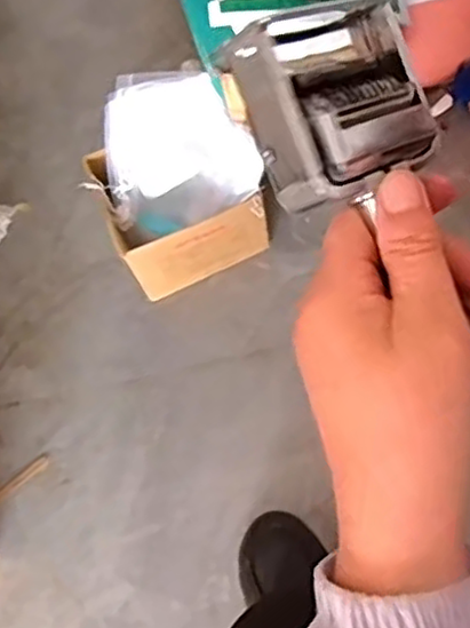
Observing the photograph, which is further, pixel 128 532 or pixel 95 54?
pixel 95 54

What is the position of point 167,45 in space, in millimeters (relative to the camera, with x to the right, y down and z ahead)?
(-99, -395, 1093)

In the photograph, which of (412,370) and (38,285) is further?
(38,285)

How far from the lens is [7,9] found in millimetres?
1194

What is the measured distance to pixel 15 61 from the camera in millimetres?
1140

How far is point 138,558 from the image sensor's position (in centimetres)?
85.9

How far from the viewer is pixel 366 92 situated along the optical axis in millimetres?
271

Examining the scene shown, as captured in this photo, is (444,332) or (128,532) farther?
(128,532)

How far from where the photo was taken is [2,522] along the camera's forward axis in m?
0.883

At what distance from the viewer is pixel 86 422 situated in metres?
0.917

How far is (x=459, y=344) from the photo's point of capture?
9.76 inches

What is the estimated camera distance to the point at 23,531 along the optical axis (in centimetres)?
88.1

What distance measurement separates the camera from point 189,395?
0.908m

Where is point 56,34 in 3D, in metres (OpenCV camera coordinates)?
(-0.273, -0.430, 1.159)

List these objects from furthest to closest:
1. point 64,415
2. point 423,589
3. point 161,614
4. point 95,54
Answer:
point 95,54
point 64,415
point 161,614
point 423,589

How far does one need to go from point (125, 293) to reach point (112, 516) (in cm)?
27.1

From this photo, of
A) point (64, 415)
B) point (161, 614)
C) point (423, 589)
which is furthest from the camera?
point (64, 415)

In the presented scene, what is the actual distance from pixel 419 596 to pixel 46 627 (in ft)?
2.280

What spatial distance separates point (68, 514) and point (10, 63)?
26.21 inches

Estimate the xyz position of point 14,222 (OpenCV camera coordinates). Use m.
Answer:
(-0.289, -0.123, 1.025)

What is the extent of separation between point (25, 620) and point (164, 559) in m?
0.151

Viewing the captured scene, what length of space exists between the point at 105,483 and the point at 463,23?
0.742 metres

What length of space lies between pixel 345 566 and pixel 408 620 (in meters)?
0.030
